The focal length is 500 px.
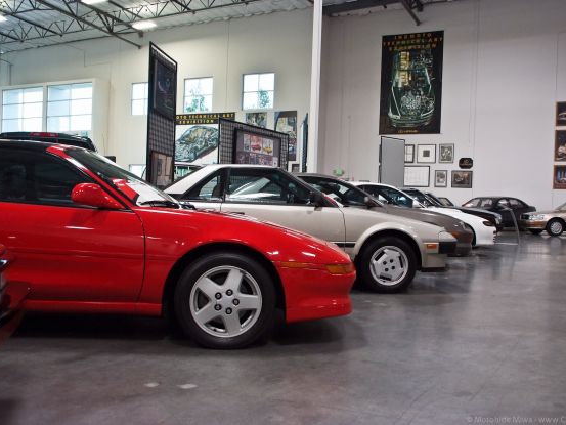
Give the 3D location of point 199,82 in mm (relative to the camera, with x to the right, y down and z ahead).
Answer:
(-3984, -6181, 23742)

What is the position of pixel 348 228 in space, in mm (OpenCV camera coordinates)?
(712, 178, 5383)

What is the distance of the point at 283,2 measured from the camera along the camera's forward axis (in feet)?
68.0

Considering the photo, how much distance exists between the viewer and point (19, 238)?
3.10m

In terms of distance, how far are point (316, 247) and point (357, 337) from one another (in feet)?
2.82

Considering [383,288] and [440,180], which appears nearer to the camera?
[383,288]

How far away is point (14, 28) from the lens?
2527 centimetres

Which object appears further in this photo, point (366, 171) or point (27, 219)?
point (366, 171)

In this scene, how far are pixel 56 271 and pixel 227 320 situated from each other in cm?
111

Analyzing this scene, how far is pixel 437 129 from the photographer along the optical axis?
64.0 feet

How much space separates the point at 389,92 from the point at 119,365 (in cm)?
1903

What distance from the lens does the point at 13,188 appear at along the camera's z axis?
3.26m

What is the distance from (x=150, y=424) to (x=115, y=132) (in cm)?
2508

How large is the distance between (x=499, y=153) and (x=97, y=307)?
18.3 m

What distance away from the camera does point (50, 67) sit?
27593 millimetres

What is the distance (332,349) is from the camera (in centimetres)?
335

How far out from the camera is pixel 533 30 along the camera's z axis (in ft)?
59.5

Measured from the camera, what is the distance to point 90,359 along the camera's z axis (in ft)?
9.88

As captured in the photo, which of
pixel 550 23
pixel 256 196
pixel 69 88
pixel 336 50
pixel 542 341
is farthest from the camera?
pixel 69 88

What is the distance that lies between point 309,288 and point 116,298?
1.24 metres

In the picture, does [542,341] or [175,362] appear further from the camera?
[542,341]

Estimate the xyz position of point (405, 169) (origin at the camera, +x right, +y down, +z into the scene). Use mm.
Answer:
(5017, -1756, 20183)

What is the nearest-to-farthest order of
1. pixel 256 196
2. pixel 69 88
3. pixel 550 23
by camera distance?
pixel 256 196 → pixel 550 23 → pixel 69 88
